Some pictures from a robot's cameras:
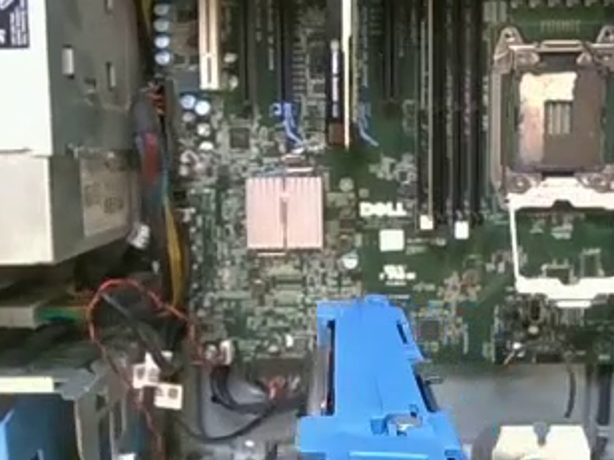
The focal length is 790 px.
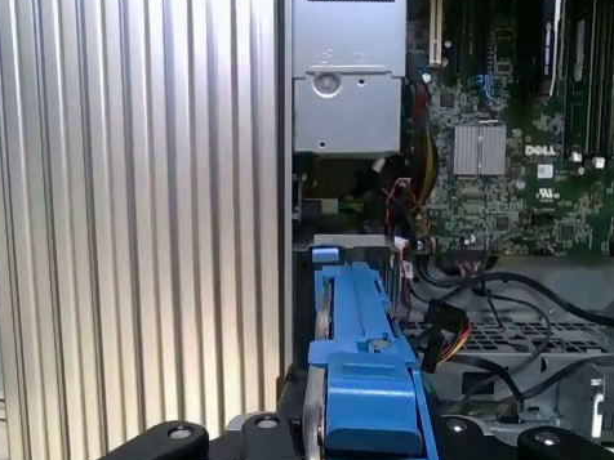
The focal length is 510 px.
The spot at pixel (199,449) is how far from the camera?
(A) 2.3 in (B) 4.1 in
(B) 4.1 in
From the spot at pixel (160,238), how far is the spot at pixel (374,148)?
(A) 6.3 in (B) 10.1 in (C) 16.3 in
(B) 10.1 in
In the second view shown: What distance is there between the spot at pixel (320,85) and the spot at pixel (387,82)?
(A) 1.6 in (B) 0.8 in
(A) 1.6 in
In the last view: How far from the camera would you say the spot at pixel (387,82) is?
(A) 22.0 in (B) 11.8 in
(B) 11.8 in
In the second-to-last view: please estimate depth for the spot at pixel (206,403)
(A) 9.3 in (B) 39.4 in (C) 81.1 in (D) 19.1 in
(D) 19.1 in
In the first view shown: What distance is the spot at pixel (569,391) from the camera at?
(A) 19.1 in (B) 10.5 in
(A) 19.1 in
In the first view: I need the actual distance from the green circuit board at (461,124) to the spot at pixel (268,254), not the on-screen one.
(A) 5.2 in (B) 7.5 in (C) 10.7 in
(A) 5.2 in
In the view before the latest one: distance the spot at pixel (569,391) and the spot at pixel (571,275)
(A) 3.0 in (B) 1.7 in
(A) 3.0 in
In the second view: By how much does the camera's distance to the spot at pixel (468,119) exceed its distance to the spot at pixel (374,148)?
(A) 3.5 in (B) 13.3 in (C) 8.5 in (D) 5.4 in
(D) 5.4 in
